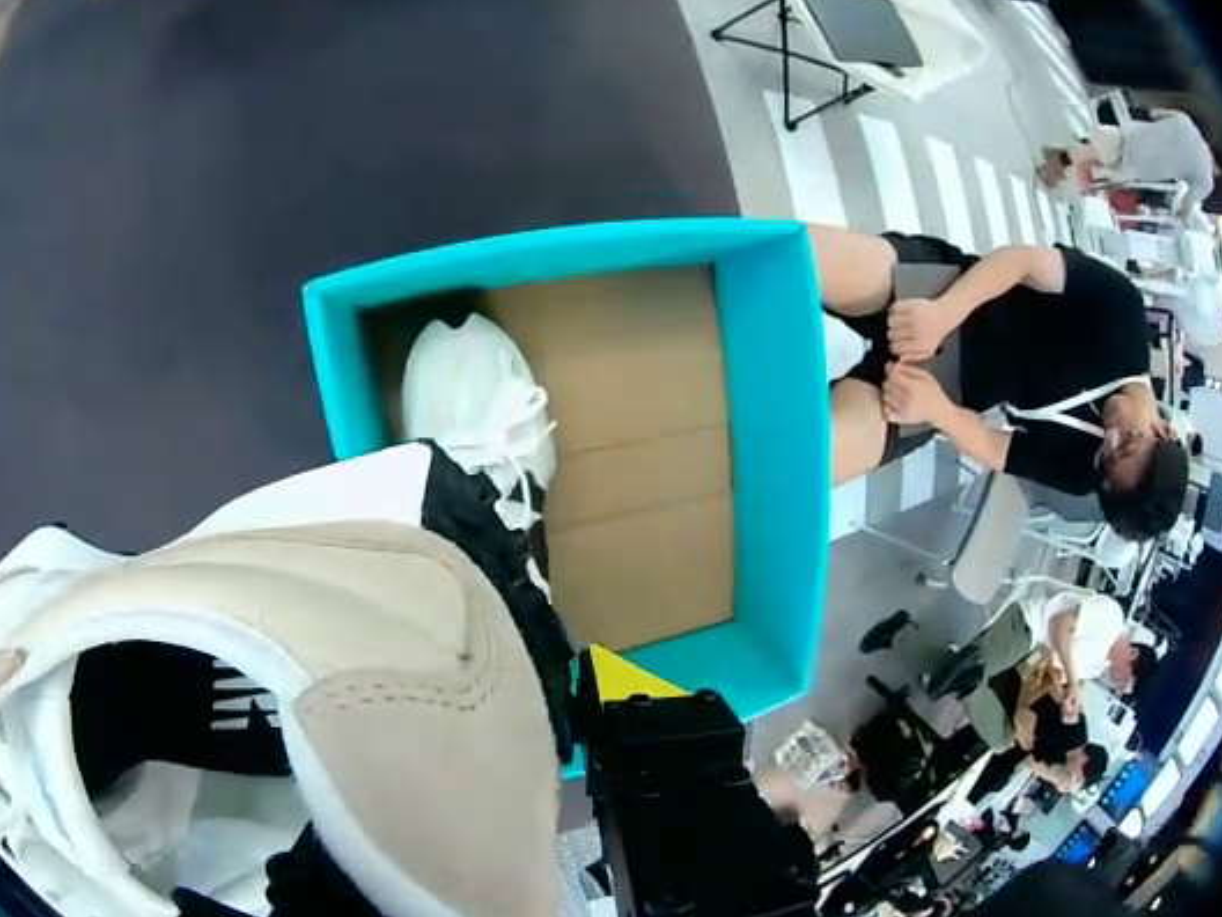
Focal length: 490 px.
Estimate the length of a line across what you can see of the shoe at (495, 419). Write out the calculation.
Physical size ≈ 13.3 cm
Opposite edges: (413, 345), (554, 472)
Apparent size = sqrt((554 - 413)^2 + (472 - 345)^2) = 190 px
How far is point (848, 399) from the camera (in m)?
0.723
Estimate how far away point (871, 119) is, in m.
1.088
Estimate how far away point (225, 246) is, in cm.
31.6
